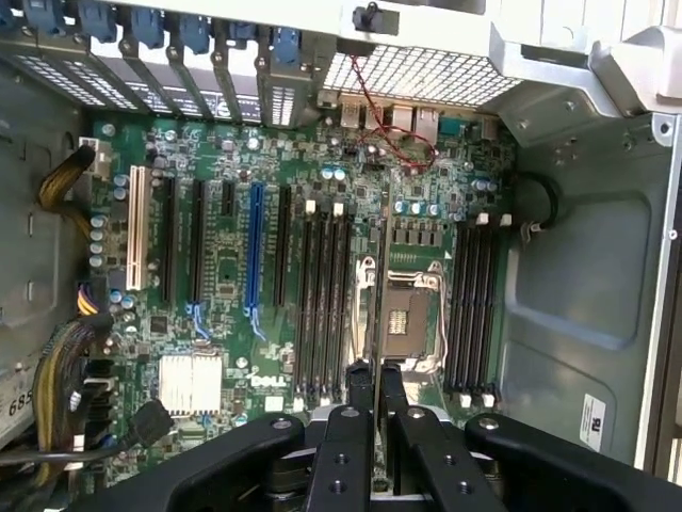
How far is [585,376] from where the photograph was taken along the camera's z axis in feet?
0.848

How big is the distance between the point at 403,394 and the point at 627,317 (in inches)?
6.57

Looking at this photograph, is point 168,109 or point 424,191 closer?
point 168,109

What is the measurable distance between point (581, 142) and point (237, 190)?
0.765ft

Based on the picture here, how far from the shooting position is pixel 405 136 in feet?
1.024

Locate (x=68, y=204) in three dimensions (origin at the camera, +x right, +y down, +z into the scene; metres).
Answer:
(-0.177, -0.037, 0.271)

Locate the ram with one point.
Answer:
[378, 277]

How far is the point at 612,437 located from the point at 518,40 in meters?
0.220

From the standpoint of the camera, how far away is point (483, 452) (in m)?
0.100

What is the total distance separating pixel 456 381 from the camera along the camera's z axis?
1.140ft

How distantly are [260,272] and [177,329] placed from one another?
0.245 ft

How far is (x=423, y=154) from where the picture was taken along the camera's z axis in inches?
13.04

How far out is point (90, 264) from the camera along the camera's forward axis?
30.2 centimetres

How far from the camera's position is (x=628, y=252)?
0.745 feet

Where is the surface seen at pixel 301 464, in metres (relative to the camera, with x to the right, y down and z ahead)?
(-0.009, 0.048, 0.098)

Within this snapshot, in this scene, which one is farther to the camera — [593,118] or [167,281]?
[167,281]

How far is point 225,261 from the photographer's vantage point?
314 mm

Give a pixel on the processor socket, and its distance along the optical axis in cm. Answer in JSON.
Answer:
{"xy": [411, 309], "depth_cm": 33.9}

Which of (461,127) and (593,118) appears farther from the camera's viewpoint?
(461,127)
